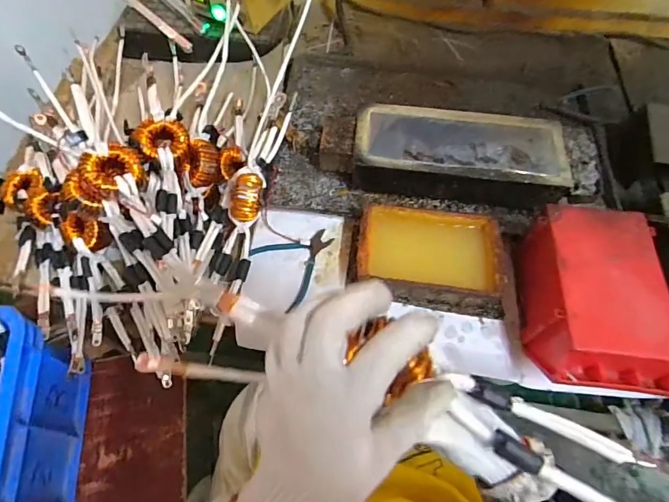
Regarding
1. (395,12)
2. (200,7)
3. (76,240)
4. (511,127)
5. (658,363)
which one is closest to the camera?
(658,363)

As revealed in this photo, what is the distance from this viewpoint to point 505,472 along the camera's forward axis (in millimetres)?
348

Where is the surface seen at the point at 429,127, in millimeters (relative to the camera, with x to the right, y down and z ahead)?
(157, -205, 687)

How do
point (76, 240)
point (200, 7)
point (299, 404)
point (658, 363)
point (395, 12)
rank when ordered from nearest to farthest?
point (299, 404) → point (658, 363) → point (76, 240) → point (200, 7) → point (395, 12)

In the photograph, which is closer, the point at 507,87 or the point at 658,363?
the point at 658,363

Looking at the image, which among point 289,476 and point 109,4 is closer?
point 289,476

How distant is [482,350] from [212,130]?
0.55m

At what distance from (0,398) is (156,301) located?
0.652 ft

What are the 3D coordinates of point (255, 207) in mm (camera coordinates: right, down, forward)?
(-124, -71, 658)

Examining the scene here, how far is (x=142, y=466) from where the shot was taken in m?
0.66

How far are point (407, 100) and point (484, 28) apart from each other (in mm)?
367

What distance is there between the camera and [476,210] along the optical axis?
709mm

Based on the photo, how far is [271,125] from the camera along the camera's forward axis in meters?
0.69

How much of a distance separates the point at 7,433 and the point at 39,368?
0.09 metres

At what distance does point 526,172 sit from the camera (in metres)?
0.67

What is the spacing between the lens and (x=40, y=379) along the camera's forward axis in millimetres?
574

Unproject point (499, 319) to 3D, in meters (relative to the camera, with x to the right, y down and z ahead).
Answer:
(0.244, 0.099, 0.632)

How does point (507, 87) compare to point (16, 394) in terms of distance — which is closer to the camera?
point (16, 394)

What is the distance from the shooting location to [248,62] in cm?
88.5

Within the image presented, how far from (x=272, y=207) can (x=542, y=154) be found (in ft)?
1.47

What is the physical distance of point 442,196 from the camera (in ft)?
2.35

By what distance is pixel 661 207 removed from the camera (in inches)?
27.82

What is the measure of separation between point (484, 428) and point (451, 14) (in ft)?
3.35
